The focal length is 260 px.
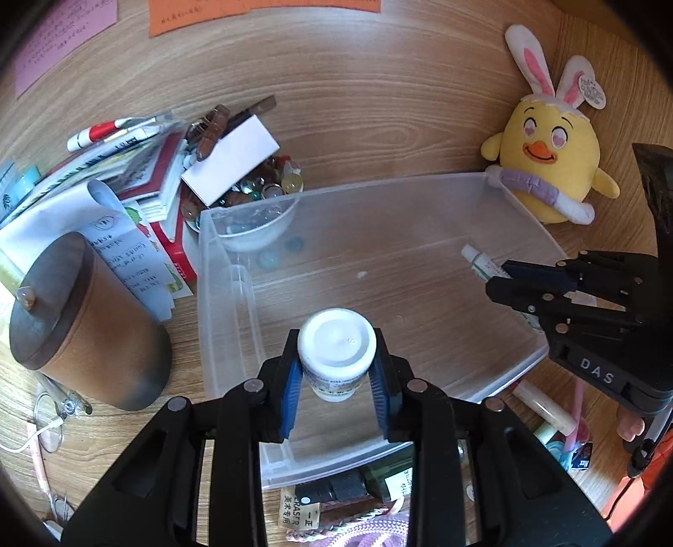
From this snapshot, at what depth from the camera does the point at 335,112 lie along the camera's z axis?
0.229 meters

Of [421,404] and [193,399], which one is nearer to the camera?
[421,404]

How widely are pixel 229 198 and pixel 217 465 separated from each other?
0.615 feet

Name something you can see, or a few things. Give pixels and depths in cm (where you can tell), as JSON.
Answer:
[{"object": "brown lidded mug", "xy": [80, 324]}, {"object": "tube", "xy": [482, 263], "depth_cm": 15.9}, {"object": "white pill bottle", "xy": [337, 349], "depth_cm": 9.2}, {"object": "clear plastic bin", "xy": [421, 198]}, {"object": "dark bottle", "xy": [362, 484], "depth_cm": 10.1}, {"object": "yellow plush chick", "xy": [547, 168], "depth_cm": 21.2}]

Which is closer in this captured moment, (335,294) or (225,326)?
(225,326)

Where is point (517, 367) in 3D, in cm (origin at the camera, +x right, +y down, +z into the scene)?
(9.0, 4.7, 9.8)

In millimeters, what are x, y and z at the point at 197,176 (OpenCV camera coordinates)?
(-102, -70, 161)

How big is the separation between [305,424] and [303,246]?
13.9cm

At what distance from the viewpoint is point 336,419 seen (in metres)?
0.152

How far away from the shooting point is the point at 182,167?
6.50 inches

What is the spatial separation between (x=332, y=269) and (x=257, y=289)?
0.218 feet

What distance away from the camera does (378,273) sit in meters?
0.223

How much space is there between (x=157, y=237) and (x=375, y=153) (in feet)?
0.810

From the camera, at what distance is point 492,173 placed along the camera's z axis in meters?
0.277

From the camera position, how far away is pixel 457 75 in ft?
0.716

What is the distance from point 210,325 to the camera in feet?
0.351

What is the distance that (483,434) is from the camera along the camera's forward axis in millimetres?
55

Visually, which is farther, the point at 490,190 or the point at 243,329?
the point at 490,190
